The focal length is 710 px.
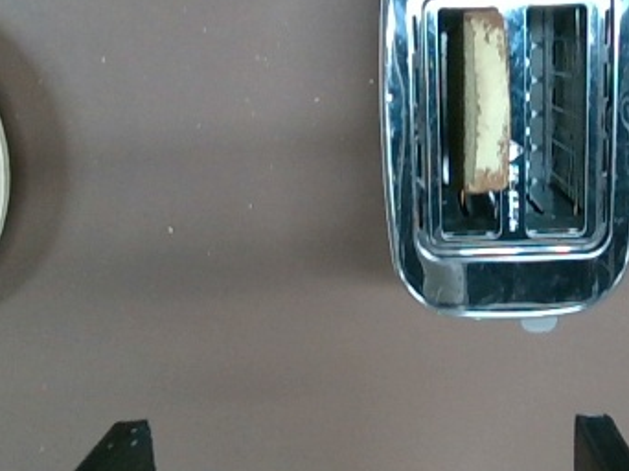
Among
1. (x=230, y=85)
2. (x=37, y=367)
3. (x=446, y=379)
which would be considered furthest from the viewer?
(x=37, y=367)

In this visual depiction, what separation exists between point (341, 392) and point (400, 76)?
35.0 centimetres

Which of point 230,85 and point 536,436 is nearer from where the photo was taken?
point 230,85

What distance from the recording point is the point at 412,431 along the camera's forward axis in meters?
0.668

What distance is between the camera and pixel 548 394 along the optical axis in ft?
2.102

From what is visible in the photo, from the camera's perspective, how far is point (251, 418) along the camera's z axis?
27.03 inches

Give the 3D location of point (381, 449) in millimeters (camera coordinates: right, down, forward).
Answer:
(64, 198, 678)

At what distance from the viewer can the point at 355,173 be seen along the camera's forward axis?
61.1 cm

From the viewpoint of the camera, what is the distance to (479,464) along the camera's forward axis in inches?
26.33

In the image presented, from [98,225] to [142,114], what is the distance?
0.108 m

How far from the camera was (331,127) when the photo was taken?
603 mm

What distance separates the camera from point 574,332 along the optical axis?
2.039 ft

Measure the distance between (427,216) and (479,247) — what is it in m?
0.037

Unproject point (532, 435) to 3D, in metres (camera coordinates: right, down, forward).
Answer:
(0.202, 0.184, 0.654)

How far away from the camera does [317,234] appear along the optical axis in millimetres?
630

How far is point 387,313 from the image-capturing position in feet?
2.103

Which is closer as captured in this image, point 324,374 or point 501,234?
point 501,234

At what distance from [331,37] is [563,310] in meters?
0.294

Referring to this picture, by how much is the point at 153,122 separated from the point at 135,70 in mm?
46

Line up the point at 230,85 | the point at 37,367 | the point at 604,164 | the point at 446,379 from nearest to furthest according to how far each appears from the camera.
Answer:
1. the point at 604,164
2. the point at 230,85
3. the point at 446,379
4. the point at 37,367

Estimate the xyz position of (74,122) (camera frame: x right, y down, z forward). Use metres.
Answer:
(-0.204, -0.099, 0.638)

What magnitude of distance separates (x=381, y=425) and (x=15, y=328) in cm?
34.5
